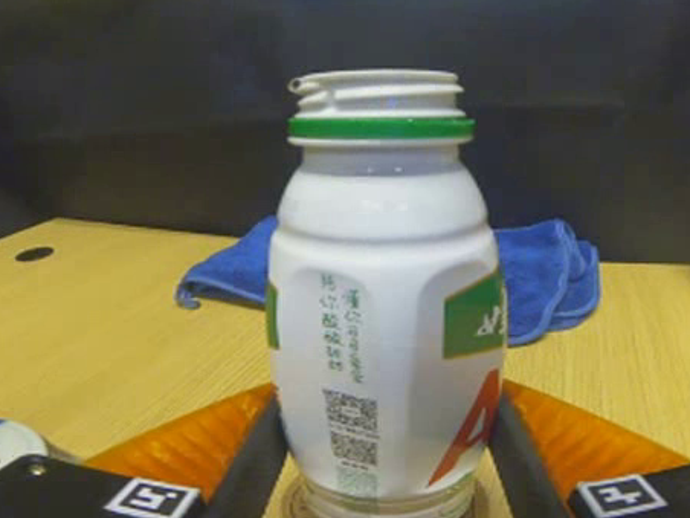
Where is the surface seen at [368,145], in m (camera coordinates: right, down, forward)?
(0.004, -0.024, 0.092)

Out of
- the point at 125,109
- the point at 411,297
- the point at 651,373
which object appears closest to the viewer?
the point at 411,297

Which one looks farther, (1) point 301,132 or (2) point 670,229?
(2) point 670,229

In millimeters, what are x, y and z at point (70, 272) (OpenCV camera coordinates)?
(-287, 17, 471)

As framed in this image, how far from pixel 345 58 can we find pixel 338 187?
1.266ft

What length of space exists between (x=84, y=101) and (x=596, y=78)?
0.584 metres

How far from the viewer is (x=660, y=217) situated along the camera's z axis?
1.284 feet

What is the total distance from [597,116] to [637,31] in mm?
96

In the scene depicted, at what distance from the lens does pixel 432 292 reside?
0.096 m

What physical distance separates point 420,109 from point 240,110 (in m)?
0.441

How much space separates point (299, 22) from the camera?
42.9 centimetres

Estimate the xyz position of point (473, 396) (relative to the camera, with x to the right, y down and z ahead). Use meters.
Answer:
(0.030, 0.036, 0.110)

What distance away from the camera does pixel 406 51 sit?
1.343ft

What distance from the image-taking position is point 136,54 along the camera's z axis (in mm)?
505

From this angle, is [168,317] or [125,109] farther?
[125,109]

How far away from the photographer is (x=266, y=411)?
0.127m

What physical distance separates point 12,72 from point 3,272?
338 millimetres

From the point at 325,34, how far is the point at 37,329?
393 millimetres

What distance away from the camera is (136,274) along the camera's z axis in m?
0.451

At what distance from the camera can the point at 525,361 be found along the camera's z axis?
0.279 m

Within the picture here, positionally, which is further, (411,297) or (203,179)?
(203,179)

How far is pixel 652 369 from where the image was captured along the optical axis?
0.248 meters

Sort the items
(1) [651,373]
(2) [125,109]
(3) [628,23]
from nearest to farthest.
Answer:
1. (1) [651,373]
2. (3) [628,23]
3. (2) [125,109]
